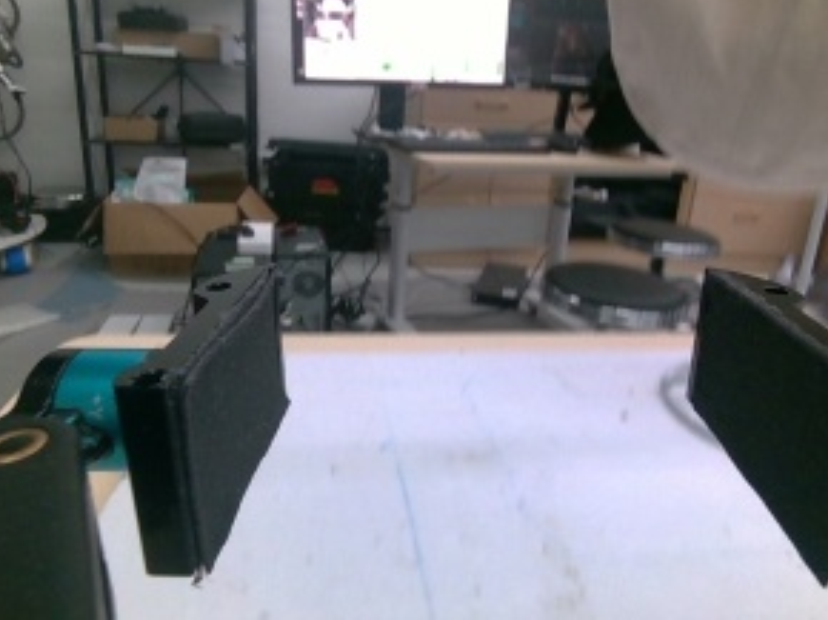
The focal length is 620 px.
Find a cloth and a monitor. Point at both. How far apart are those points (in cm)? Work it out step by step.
Cloth: pixel (818, 50), depth ≈ 23.5 cm
Monitor: pixel (401, 4), depth ≈ 163.7 cm
Difference in the image plane ≈ 67.1 cm
Depth difference = 163.7 − 23.5 = 140.2 cm
Straight-line distance = √(difference in the image plane² + depth difference²) = √(67.1² + 140.2²) = 155.4 cm
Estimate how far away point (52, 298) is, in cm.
212.8
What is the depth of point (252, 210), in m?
2.537
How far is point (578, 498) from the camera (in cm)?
30.1
